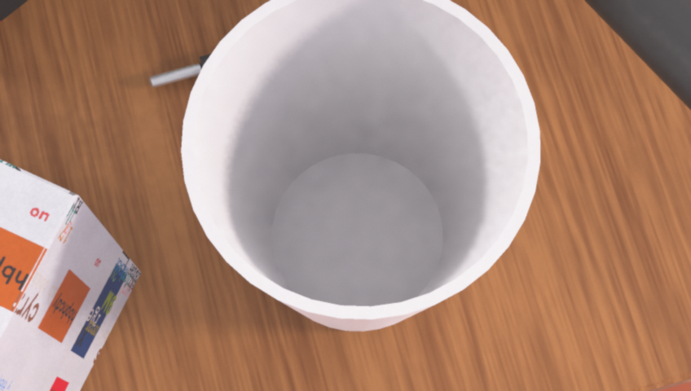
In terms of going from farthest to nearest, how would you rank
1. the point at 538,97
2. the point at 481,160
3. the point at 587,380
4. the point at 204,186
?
the point at 538,97
the point at 587,380
the point at 481,160
the point at 204,186

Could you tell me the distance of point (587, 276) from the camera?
1.250 ft

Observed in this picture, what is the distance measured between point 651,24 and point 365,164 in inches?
4.08

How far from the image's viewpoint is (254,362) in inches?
14.71

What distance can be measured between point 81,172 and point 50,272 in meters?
0.099

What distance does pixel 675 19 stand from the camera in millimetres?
329

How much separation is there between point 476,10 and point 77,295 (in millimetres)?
169

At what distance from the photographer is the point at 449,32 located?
30.5cm

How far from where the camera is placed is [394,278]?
1.236 feet

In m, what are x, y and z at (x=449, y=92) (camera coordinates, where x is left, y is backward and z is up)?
(-0.029, -0.328, 0.028)

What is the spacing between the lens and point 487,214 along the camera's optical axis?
1.048 ft

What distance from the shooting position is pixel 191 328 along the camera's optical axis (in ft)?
1.236

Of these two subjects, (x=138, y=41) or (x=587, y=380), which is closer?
(x=587, y=380)

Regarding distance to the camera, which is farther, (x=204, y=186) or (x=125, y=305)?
(x=125, y=305)

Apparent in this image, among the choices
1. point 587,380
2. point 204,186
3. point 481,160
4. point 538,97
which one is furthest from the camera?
point 538,97

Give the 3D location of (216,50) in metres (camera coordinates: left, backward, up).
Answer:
(0.032, -0.294, 0.036)

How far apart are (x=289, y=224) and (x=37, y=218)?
109 millimetres

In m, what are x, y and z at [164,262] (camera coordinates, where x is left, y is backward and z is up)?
(0.058, -0.382, -0.022)

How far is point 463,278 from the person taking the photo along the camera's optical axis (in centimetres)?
27.9

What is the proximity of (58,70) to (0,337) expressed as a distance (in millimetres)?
141

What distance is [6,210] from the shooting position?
28.9cm

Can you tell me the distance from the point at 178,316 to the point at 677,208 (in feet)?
0.541
